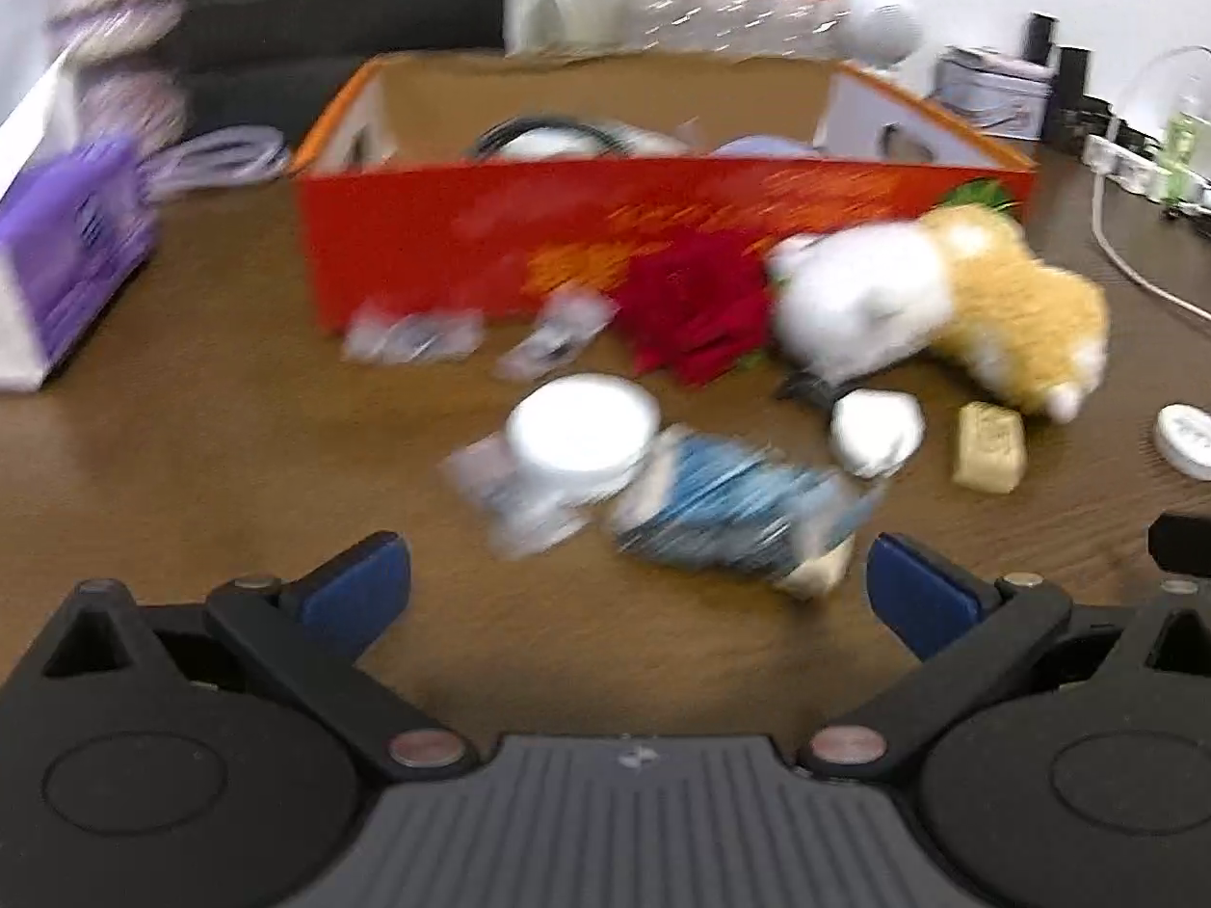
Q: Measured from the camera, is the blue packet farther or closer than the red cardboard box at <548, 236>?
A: Closer
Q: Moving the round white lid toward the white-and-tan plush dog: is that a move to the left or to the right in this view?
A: Left
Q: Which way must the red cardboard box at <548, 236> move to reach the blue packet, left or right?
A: Right
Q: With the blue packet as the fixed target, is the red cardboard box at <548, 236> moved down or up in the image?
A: Down
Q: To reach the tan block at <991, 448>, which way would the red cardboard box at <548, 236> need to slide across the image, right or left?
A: Right
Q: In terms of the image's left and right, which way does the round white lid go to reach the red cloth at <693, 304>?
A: Left
